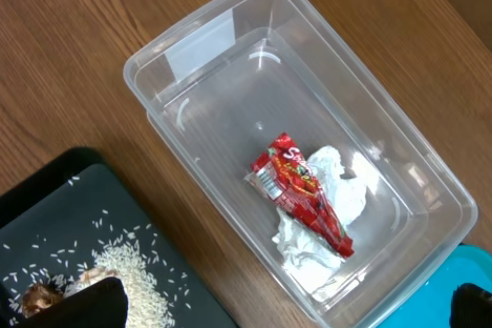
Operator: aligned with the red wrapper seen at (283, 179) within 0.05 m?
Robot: nope
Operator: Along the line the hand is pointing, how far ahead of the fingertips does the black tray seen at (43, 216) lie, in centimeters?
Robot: around 23.1 cm
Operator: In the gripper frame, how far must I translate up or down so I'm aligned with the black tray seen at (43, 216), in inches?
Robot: down: 4.8 in
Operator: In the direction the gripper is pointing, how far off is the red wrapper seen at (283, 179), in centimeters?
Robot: around 23.1 cm
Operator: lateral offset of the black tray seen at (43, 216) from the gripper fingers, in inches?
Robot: left: 10.3 in
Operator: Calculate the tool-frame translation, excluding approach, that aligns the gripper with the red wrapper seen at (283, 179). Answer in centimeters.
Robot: left: 0.7 cm, down: 7.8 cm
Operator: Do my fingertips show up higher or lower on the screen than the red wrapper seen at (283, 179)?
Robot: lower
